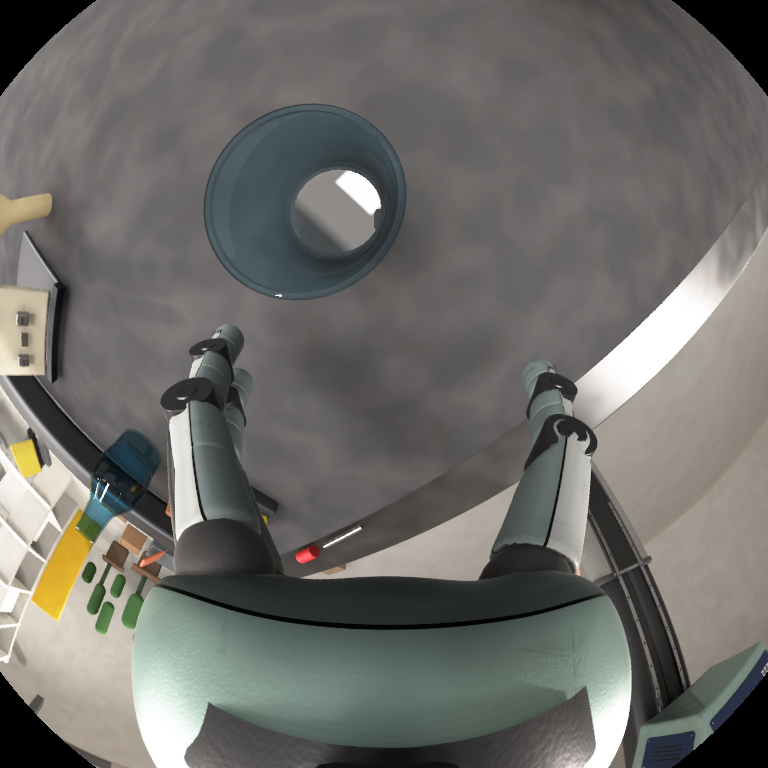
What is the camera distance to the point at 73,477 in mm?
1927

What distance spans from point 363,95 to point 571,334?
21.7 cm

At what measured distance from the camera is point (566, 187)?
13.2 centimetres

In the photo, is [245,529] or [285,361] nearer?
[245,529]

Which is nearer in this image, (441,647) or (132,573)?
(441,647)

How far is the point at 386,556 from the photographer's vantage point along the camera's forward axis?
213.2cm

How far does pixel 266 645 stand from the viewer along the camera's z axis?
0.067 feet

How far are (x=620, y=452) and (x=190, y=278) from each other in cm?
239.6

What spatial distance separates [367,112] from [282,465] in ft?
0.94

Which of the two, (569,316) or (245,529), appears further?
(569,316)

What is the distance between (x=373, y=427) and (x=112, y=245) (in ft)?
0.89

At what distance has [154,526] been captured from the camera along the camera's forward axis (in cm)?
27.0

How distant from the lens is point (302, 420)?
0.742 ft

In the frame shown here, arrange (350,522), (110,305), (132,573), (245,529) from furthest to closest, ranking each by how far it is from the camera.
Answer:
(132,573) → (350,522) → (110,305) → (245,529)

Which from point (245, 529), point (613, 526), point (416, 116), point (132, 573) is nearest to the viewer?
point (245, 529)

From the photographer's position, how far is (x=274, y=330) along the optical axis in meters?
0.19

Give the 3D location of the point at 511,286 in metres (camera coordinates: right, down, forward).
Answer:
(0.084, -0.064, 0.170)

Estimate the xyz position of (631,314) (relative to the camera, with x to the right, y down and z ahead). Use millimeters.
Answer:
(207, -58, 175)

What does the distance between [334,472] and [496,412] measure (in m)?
0.15

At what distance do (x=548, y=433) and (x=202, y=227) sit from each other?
218 mm

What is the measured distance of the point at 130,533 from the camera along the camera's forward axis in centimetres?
221.2

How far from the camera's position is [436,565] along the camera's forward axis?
2269 mm

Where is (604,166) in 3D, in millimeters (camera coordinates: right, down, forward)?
(154, -151, 118)
